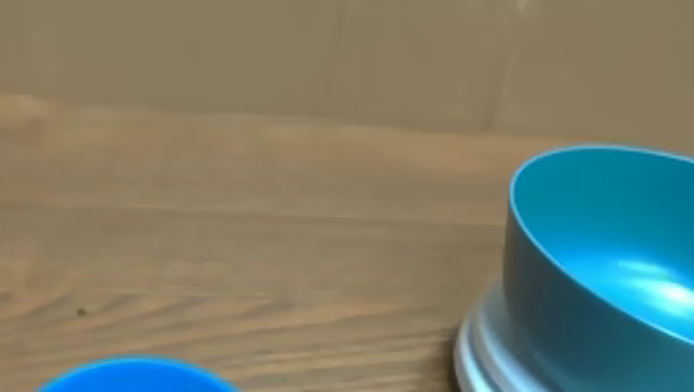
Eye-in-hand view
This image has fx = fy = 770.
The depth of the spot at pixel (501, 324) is 354 mm.
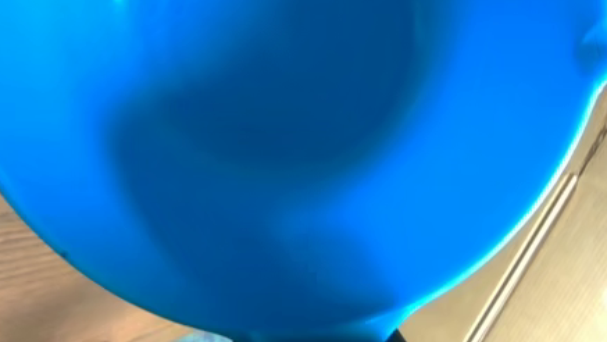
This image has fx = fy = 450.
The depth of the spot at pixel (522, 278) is 768 mm.
